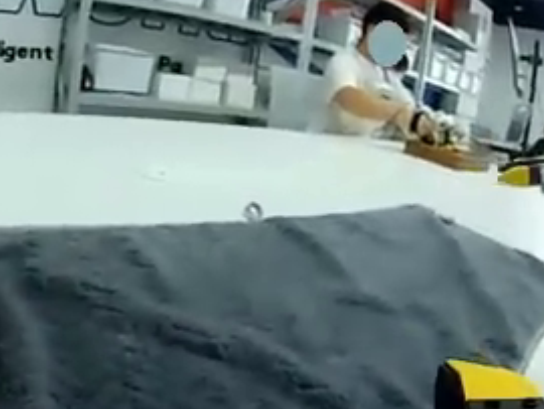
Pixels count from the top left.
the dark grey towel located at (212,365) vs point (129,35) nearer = dark grey towel located at (212,365)
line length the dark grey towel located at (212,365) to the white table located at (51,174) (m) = 0.417
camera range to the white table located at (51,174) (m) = 0.522
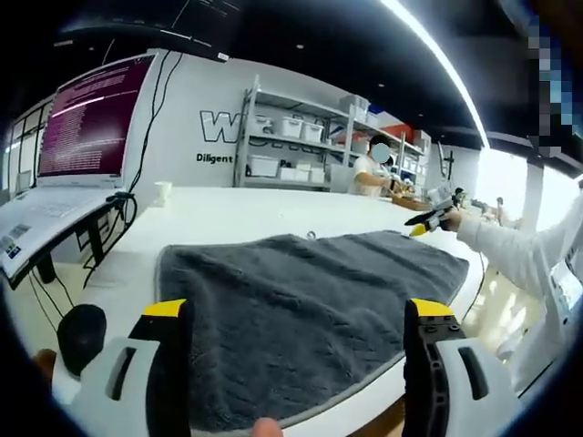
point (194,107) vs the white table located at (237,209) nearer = white table located at (237,209)
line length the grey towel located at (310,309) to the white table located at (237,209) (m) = 0.515
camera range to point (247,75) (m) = 2.270
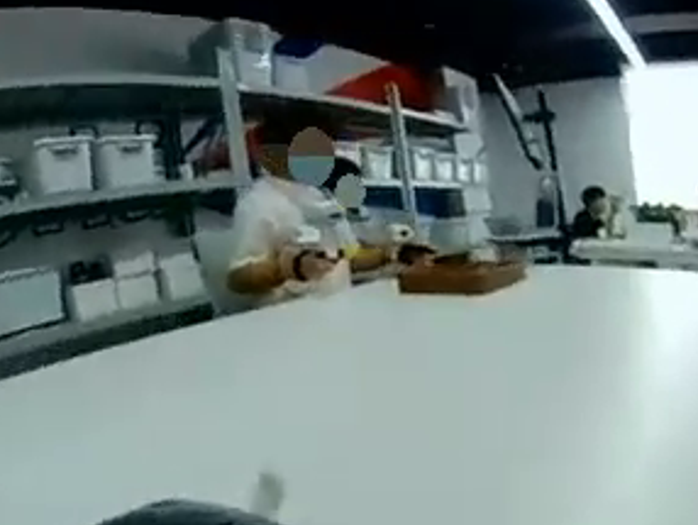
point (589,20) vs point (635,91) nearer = point (589,20)
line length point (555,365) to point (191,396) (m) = 0.461
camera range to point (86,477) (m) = 0.388
